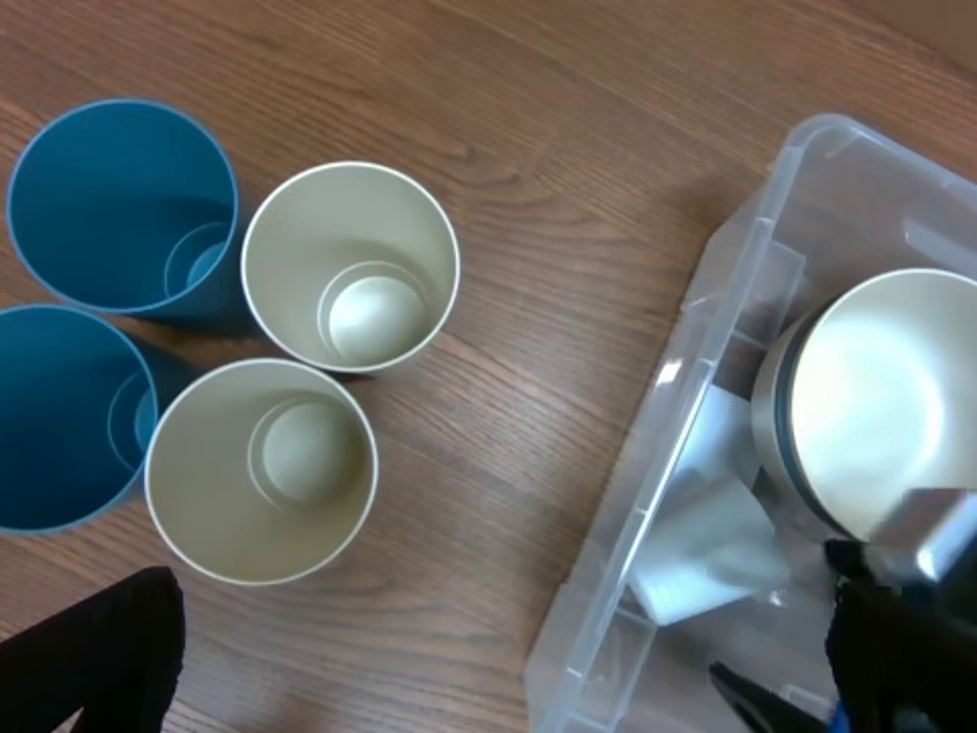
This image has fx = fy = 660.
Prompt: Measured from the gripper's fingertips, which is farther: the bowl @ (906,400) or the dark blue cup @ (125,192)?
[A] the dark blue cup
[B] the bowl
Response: [B] the bowl

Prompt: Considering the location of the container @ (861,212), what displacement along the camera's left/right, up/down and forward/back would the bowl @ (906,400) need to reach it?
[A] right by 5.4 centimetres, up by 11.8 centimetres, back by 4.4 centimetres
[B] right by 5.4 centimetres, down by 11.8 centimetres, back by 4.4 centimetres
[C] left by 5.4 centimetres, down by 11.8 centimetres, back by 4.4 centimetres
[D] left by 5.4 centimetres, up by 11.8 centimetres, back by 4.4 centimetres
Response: [D] left by 5.4 centimetres, up by 11.8 centimetres, back by 4.4 centimetres

